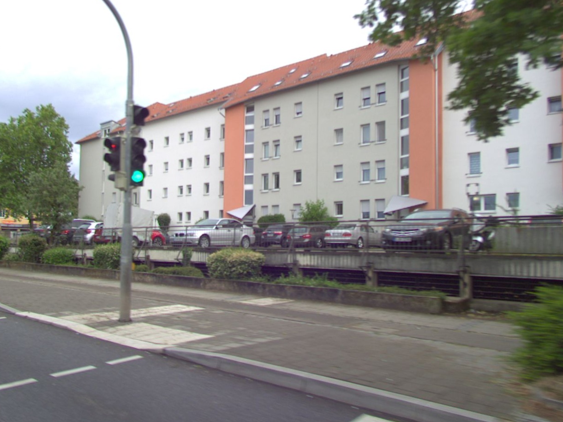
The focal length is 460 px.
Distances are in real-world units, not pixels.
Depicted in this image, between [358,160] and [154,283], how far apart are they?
21.4 meters

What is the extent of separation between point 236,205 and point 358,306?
95.0ft

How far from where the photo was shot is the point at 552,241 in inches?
455

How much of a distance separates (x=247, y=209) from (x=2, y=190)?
3030 cm

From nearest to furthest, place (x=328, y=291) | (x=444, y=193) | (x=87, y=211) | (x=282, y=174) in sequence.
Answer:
(x=328, y=291), (x=444, y=193), (x=282, y=174), (x=87, y=211)

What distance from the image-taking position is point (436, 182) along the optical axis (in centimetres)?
3052

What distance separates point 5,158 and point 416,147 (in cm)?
4362

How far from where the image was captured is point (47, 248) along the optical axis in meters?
23.2

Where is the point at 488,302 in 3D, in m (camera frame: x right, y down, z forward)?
(4.97, 2.16, 11.66)

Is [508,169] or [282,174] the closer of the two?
[508,169]

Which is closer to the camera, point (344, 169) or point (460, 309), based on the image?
point (460, 309)

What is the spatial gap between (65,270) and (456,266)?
16.4 meters

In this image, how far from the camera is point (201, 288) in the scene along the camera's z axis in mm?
14975

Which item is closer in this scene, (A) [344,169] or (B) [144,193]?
(A) [344,169]

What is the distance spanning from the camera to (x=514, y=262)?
11.3 meters

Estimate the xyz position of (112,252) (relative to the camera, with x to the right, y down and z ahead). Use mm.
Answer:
(-7120, 1701, 18714)

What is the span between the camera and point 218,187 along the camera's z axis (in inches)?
1710

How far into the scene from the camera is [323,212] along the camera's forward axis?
3453 centimetres

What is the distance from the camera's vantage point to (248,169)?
42.9 meters

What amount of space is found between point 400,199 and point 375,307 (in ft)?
69.8

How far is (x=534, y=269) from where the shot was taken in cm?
1105

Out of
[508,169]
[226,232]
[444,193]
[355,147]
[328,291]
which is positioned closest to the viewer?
[328,291]

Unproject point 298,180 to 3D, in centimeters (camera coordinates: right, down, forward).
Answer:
(133, -240, 3725)
